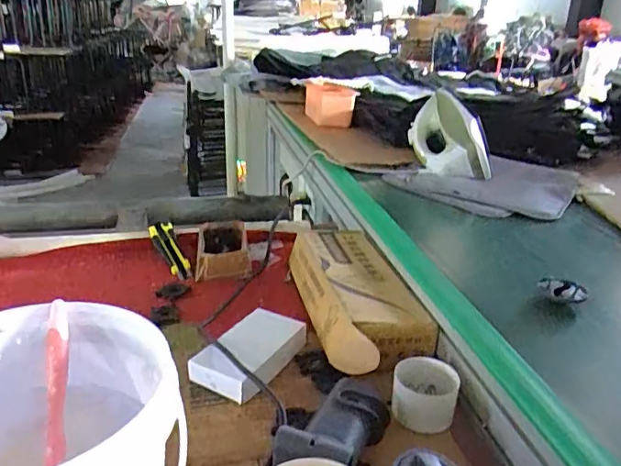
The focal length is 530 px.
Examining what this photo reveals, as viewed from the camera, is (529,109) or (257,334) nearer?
(257,334)

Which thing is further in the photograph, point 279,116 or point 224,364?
point 279,116

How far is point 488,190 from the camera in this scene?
1.05 meters

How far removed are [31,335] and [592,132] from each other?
1.20 m

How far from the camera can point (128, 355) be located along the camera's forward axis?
15.99 inches

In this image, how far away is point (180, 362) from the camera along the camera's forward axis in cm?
62.0

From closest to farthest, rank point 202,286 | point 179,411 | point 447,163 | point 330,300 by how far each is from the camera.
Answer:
point 179,411 → point 330,300 → point 202,286 → point 447,163

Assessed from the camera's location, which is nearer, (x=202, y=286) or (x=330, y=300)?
(x=330, y=300)

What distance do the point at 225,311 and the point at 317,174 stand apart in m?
0.64

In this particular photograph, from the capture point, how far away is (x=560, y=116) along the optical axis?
1199 millimetres

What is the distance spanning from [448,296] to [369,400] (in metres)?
0.27

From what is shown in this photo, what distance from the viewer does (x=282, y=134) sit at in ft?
7.20

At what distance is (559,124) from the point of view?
120.2 centimetres

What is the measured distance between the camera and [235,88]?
251.0 cm

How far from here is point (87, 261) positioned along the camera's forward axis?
2.825 ft

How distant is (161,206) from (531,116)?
853 mm

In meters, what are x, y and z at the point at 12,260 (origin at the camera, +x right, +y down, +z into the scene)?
(-0.477, 0.045, 0.847)

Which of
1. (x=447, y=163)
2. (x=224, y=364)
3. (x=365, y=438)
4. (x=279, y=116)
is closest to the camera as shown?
(x=365, y=438)

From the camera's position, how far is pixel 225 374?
0.57m

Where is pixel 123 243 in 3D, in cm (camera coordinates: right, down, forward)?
(-31.5, 1.8, 89.0)

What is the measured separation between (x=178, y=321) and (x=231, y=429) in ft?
0.75

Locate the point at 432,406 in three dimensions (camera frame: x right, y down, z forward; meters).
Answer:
(0.121, 0.173, 0.526)

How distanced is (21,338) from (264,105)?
6.118ft
